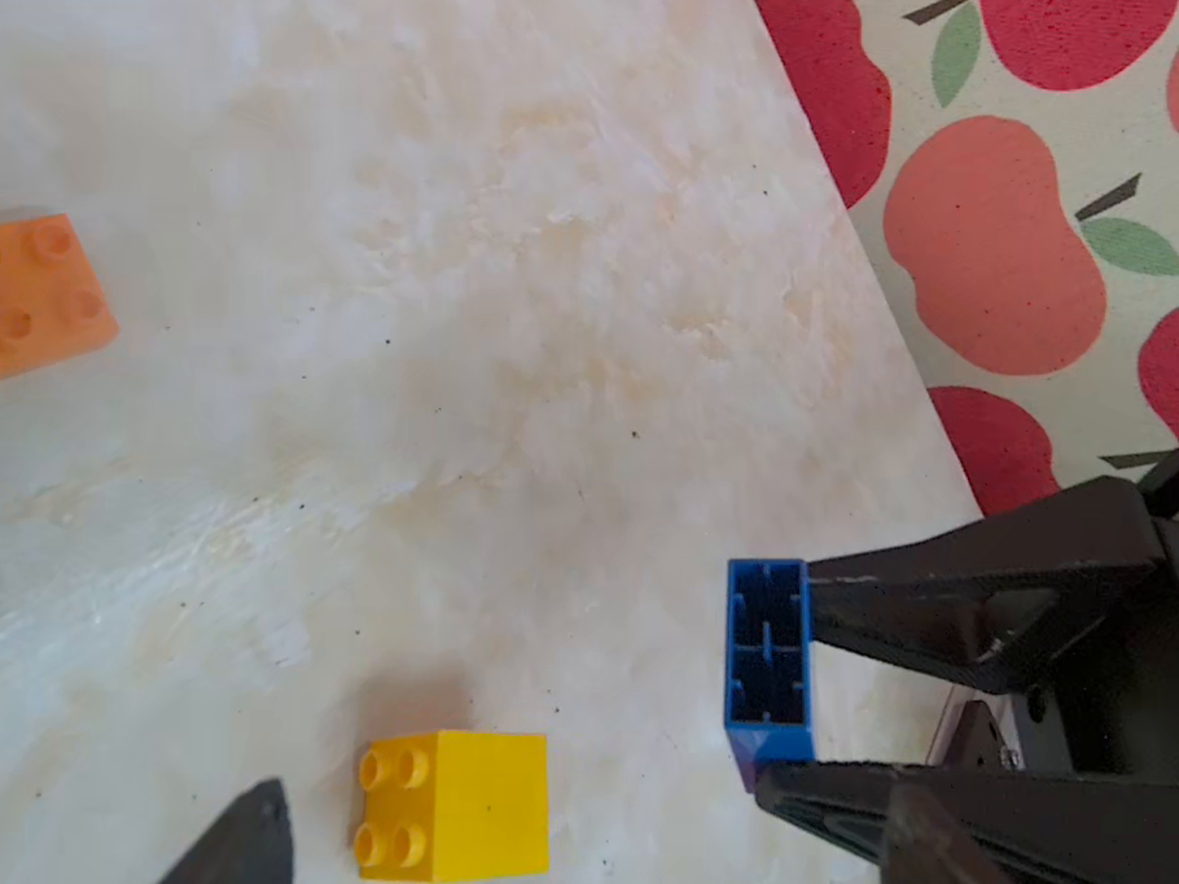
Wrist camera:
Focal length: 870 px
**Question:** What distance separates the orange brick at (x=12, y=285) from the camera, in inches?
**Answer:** 7.7 in

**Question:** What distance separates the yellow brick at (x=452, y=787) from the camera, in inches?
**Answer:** 8.6 in

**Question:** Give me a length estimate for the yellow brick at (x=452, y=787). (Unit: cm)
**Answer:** 4.8 cm

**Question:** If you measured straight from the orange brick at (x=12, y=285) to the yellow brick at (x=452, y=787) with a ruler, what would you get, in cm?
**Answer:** 15.3 cm

